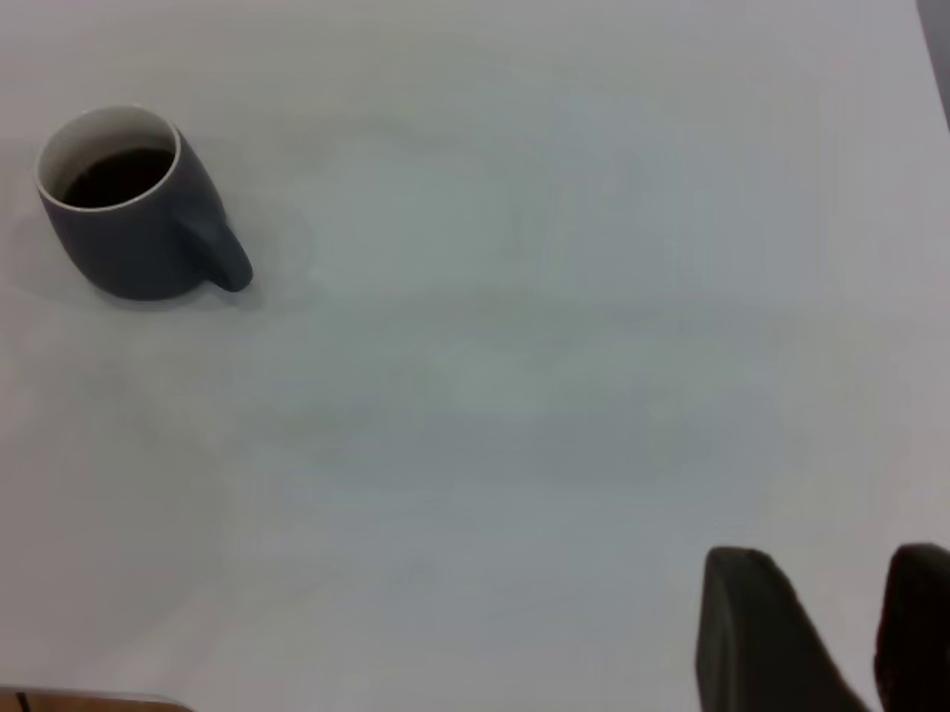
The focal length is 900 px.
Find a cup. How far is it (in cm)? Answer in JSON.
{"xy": [146, 196], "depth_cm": 49.5}
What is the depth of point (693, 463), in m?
0.514
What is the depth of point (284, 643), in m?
0.462
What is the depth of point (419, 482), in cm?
50.6
